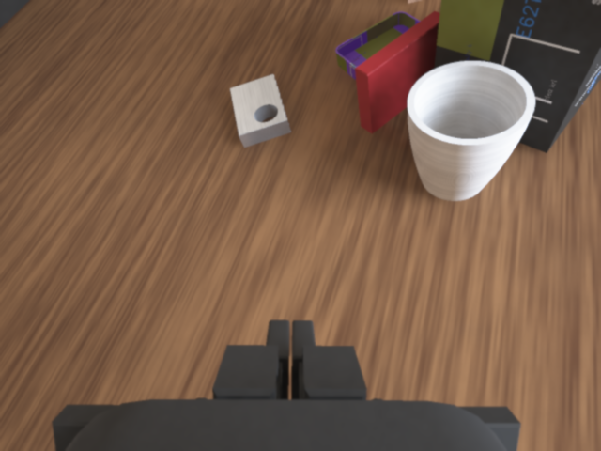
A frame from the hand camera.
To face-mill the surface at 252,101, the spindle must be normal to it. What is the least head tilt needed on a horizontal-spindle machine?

roughly 90°

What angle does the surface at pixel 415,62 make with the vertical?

roughly 0°

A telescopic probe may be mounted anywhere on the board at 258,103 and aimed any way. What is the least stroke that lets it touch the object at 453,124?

roughly 11.8 cm

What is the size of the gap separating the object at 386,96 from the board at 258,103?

roughly 6.4 cm

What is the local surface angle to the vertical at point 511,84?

roughly 3°

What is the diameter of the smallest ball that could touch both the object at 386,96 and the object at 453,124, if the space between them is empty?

roughly 4.3 cm

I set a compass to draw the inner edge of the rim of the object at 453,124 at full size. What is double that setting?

roughly 6.3 cm

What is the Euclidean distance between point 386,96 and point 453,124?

roughly 5.9 cm

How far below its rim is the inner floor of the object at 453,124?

roughly 7.1 cm

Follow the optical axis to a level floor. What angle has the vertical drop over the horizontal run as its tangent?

roughly 57°

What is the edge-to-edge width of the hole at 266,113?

roughly 2.3 cm

